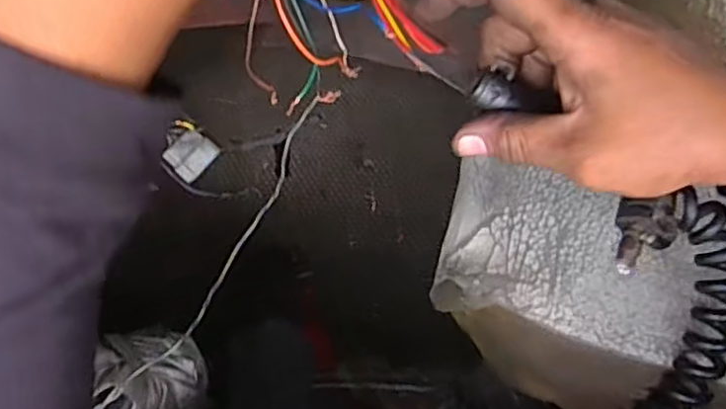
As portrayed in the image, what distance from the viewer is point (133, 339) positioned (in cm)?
50.3

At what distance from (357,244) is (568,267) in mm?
386

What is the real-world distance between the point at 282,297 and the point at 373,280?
96mm

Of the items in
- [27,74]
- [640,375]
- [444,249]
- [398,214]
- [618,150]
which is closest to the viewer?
[27,74]

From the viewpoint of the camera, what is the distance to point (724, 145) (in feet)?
0.83

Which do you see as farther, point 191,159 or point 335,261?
point 335,261

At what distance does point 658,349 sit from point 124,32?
300mm

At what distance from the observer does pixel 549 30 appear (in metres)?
0.26

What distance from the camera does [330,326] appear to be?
0.66 metres

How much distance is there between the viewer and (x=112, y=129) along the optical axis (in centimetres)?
13.2

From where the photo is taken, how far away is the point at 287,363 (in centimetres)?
64.2

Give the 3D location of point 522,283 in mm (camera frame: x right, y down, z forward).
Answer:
(85, 41, 347)

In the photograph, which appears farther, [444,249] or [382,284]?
[382,284]

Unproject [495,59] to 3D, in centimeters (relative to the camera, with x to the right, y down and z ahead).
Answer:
(6.4, -7.0, 31.0)

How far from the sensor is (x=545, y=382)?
371mm

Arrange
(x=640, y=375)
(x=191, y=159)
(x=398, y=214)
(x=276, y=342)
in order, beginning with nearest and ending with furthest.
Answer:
(x=640, y=375) → (x=191, y=159) → (x=276, y=342) → (x=398, y=214)

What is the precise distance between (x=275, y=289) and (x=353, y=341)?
0.307 ft

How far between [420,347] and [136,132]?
552mm

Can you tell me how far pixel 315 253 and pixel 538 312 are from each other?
0.38 m

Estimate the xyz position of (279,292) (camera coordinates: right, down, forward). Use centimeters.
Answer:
(-8.4, 8.8, 66.7)

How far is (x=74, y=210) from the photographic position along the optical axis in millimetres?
138

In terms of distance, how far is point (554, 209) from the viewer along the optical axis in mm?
352

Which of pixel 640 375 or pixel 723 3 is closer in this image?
pixel 640 375
